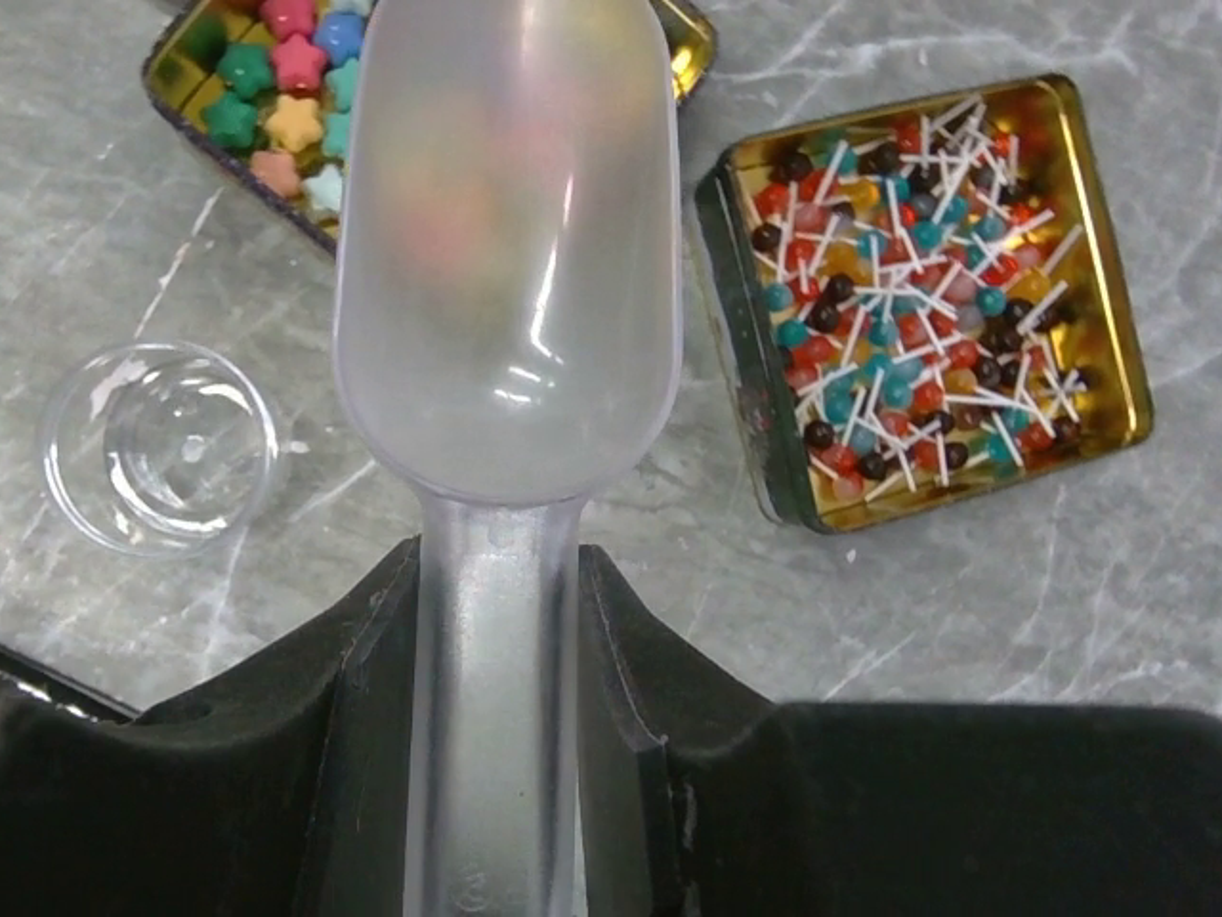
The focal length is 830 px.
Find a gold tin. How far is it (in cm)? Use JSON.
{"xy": [1032, 106], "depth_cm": 38.2}
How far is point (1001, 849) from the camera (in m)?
0.030
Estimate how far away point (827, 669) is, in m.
0.402
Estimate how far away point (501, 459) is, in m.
0.132
